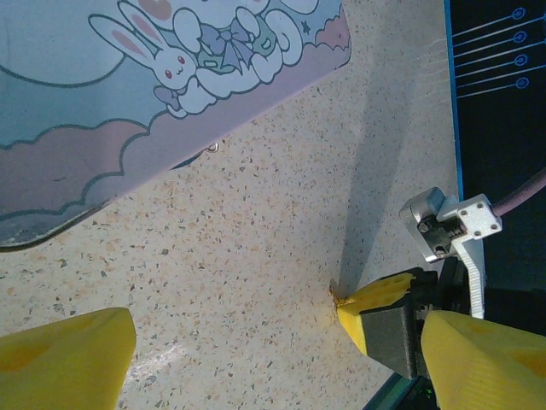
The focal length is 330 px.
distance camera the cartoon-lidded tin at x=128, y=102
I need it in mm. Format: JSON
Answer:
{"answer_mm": 83}
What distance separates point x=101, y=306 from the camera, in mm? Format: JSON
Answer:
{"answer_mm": 147}
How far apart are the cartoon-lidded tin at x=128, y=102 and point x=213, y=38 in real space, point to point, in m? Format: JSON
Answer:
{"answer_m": 0.04}
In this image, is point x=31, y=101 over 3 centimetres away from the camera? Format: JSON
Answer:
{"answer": true}
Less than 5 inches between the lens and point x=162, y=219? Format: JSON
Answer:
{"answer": false}
